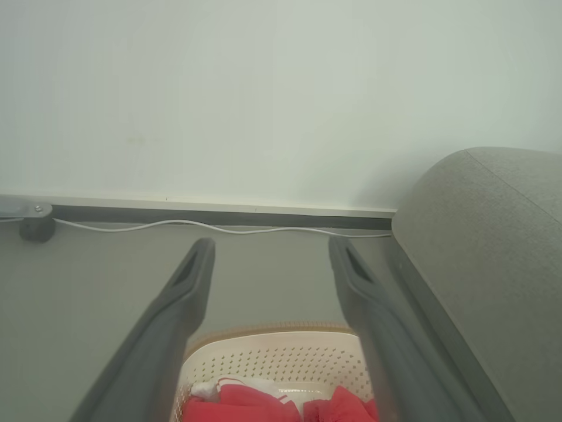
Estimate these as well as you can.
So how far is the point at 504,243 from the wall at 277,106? around 44.5cm
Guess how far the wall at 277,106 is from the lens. around 56.3cm
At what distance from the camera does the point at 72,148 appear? around 54.5cm
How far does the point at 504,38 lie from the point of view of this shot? around 54.4cm
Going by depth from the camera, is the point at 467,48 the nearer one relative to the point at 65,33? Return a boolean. false
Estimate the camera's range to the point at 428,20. around 50.5cm
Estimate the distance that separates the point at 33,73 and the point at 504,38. around 84.8cm
